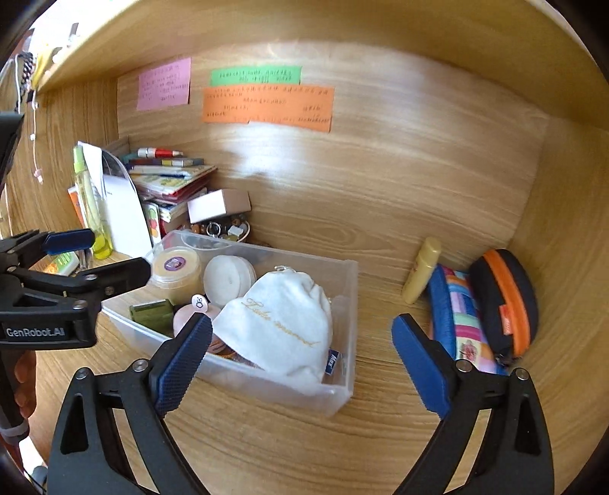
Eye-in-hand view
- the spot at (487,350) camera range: 18.8 cm.
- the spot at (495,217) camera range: 25.7 cm.
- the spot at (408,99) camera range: 22.4 cm.
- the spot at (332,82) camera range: 23.9 cm.
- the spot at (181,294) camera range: 24.4 cm.
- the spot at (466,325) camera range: 21.1 cm.
